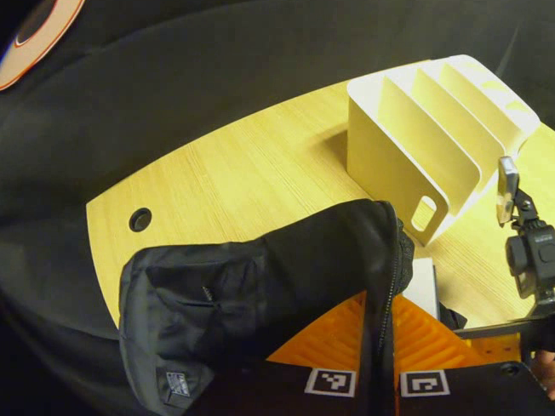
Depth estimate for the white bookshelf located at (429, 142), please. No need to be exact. approx. 351 mm
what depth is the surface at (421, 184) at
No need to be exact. approx. 305 mm
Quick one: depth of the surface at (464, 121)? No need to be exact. approx. 340 mm
